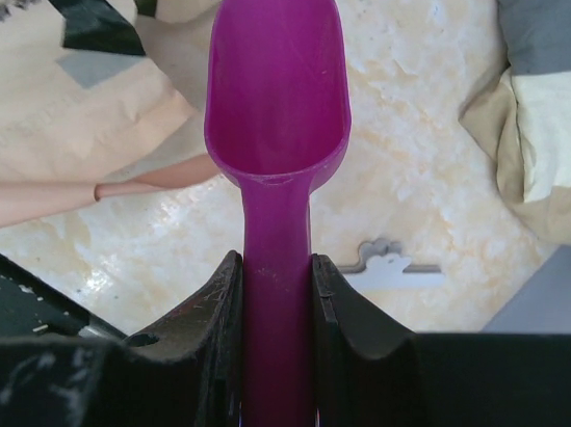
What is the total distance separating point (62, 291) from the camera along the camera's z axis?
293mm

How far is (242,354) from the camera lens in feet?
0.381

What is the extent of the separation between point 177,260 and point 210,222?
3.8 centimetres

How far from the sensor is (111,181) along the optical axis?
0.247 m

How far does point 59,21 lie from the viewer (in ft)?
0.566

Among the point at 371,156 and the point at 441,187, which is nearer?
the point at 371,156

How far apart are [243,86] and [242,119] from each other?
1.6cm

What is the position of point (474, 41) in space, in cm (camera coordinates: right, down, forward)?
(16.1, -14.7, 33.7)

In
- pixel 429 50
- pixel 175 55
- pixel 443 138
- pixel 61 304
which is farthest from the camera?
pixel 443 138

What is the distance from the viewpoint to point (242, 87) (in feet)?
0.570

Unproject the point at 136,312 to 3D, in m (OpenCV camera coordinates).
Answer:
(-0.114, 0.076, 0.316)

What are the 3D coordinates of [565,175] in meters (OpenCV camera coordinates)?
(0.256, -0.035, 0.363)

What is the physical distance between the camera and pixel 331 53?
17.0 centimetres

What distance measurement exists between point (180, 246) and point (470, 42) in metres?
0.293

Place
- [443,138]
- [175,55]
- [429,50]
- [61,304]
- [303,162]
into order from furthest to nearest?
[443,138]
[429,50]
[61,304]
[175,55]
[303,162]

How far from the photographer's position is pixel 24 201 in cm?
19.0

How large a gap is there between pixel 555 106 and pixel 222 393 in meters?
0.363

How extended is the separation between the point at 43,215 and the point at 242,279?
0.125 meters

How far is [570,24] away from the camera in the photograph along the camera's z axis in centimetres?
29.9

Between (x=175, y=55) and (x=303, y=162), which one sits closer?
(x=303, y=162)

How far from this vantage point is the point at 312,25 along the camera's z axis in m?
0.175

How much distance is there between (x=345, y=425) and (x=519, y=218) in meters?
0.421

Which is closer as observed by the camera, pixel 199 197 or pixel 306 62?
pixel 306 62
